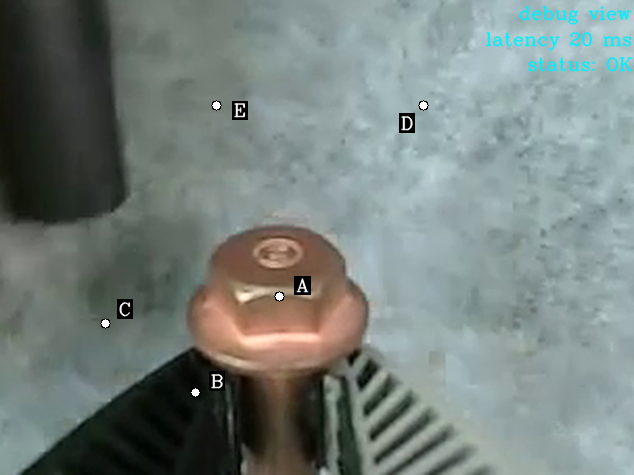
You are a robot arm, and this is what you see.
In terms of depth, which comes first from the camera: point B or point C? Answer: point B
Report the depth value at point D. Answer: 137 mm
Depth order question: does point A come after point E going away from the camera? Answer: no
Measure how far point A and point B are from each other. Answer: 17 mm
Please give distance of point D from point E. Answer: 30 mm
